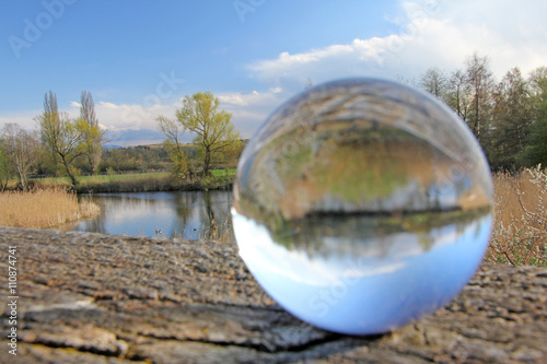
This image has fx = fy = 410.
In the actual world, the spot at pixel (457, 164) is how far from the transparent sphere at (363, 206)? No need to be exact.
About 3 cm, straight-line.

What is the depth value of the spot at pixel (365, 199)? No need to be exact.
Looks like 12 cm.

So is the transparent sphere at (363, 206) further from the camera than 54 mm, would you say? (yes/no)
yes

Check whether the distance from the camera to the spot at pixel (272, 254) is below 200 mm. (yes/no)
yes

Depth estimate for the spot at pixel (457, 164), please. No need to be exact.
It's roughly 13 cm from the lens.

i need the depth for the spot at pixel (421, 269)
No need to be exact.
About 12 cm.

